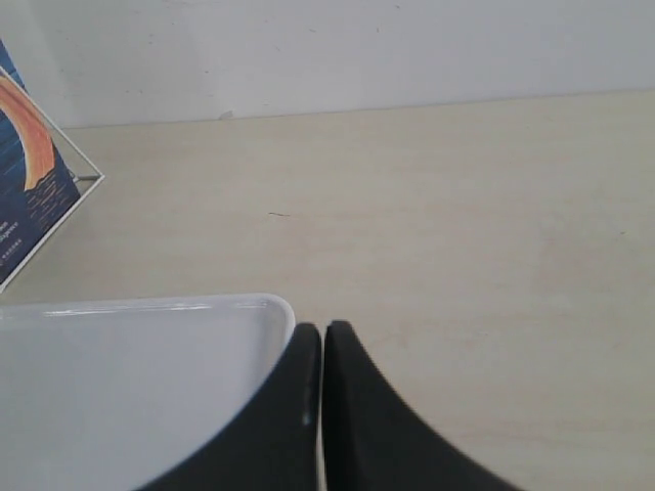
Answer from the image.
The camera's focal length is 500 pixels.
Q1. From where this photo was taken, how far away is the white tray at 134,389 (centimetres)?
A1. Approximately 33.0 centimetres

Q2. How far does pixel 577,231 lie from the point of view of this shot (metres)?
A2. Approximately 0.407 metres

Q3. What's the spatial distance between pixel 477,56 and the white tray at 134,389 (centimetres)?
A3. Approximately 51.5 centimetres

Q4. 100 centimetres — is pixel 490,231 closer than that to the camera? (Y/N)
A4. Y

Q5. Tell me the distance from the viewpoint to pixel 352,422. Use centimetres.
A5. Approximately 7.6 centimetres

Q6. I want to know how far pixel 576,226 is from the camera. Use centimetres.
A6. Approximately 41.2 centimetres

